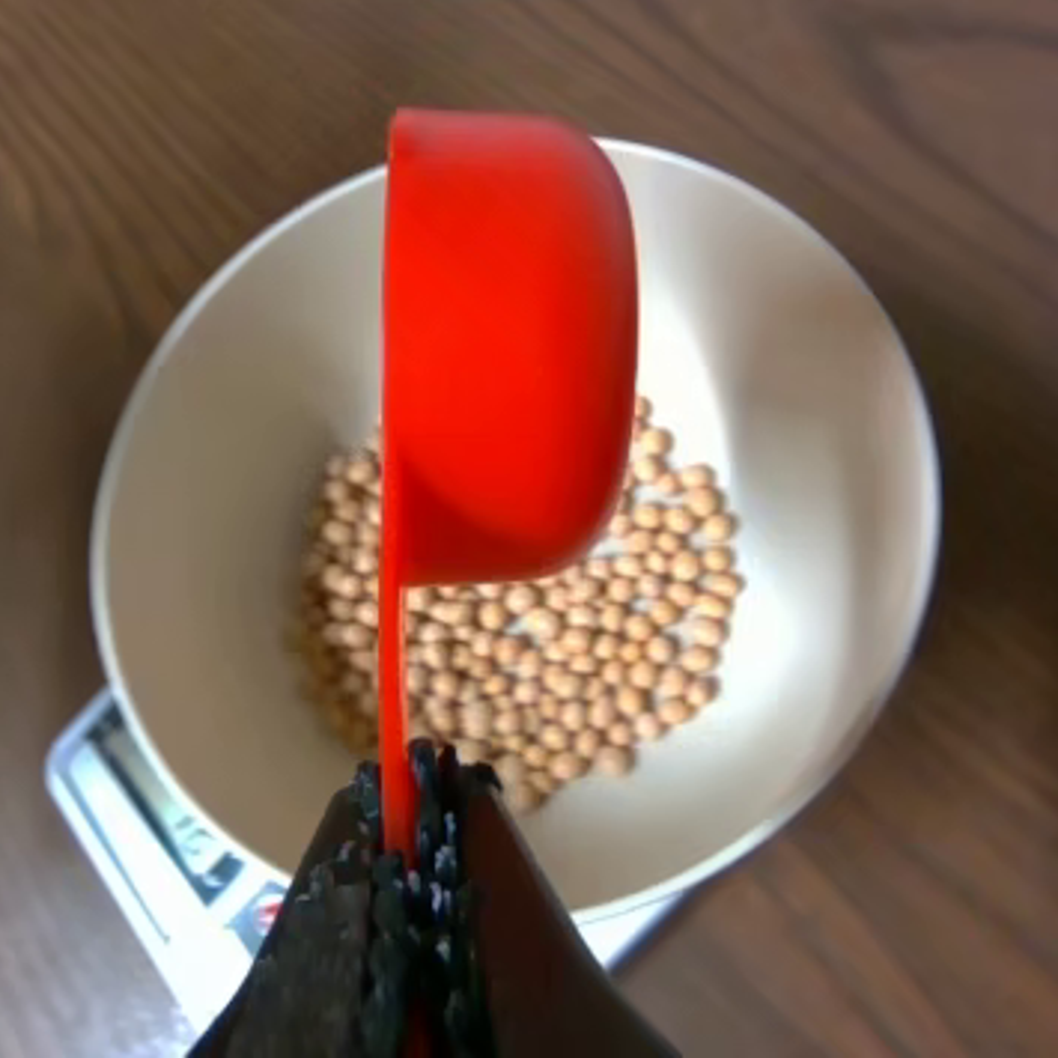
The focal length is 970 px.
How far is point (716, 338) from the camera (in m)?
0.220
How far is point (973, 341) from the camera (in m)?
0.272
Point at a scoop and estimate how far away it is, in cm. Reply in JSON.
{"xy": [505, 210], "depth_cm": 10.2}
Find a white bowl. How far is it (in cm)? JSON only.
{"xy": [776, 374], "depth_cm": 20.8}
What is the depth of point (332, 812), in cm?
9.3
